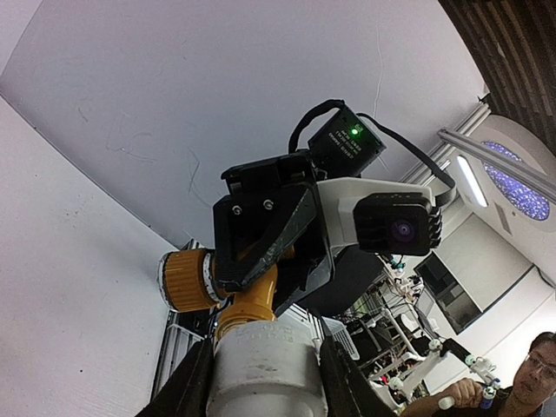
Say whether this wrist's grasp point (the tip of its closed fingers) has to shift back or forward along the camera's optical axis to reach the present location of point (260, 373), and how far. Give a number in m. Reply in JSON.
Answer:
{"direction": "back", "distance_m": 0.022}

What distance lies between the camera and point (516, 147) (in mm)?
1951

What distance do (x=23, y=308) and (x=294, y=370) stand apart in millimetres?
472

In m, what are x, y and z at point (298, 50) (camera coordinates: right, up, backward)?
(0.062, 0.342, -0.602)

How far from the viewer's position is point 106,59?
0.567 m

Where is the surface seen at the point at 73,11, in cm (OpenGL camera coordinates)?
(-47.8, 46.3, -50.0)

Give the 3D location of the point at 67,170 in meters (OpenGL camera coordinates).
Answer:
(-0.497, 0.079, -0.603)

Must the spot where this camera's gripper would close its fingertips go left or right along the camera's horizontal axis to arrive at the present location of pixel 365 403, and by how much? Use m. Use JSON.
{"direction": "right", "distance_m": 0.022}

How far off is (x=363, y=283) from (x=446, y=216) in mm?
4799

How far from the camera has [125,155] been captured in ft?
2.213

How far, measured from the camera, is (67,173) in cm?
59.8

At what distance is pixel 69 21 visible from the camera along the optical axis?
1.668 feet

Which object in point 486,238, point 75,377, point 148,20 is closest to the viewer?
point 75,377

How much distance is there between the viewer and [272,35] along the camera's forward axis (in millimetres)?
583

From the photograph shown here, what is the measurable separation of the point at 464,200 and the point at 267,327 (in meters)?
6.270

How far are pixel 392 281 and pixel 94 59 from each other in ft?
9.031

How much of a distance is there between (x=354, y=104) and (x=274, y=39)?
0.242 metres

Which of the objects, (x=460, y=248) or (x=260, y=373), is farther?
(x=460, y=248)

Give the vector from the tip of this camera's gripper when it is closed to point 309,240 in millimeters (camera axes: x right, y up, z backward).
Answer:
(25, 28, -98)

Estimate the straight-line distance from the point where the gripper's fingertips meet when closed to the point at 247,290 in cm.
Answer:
4.6

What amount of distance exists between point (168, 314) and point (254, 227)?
0.496m

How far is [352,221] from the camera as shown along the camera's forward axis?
18.5 centimetres

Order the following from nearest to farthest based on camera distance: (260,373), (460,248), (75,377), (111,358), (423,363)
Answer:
1. (260,373)
2. (75,377)
3. (111,358)
4. (423,363)
5. (460,248)

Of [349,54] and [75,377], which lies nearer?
[75,377]

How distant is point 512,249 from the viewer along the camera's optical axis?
3.880 m

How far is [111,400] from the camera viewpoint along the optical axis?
0.337 m

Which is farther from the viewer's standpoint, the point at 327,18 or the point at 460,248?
the point at 460,248
